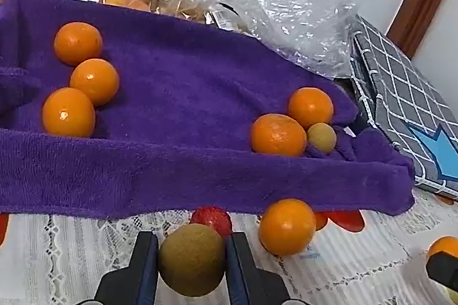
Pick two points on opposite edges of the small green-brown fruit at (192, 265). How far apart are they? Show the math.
Real size ≈ 2.6 cm
Edges: (192, 223), (192, 297)
Apparent size = 297 - 223 = 74 px
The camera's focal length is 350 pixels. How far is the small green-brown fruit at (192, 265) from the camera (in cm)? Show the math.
Depth = focal length * real size / apparent size = 350 * 2.6 / 74 = 12.3 cm
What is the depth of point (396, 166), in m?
0.257
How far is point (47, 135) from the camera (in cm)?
15.3
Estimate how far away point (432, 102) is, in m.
0.471
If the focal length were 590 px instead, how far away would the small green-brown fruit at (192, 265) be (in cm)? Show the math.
Depth = focal length * real size / apparent size = 590 * 2.6 / 74 = 20.7 cm
